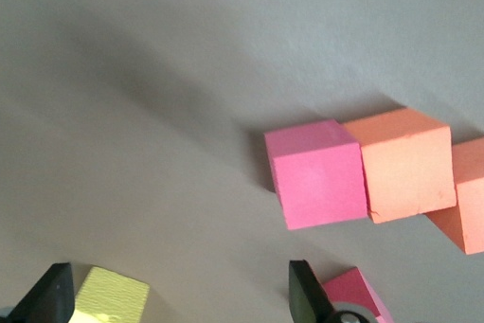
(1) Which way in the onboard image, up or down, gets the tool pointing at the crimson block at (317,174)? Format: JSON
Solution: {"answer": "up"}
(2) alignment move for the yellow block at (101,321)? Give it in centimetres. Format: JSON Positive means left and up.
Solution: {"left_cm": 7.6, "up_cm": -11.6}
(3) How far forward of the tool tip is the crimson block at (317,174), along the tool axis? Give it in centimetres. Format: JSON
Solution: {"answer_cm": 9.4}
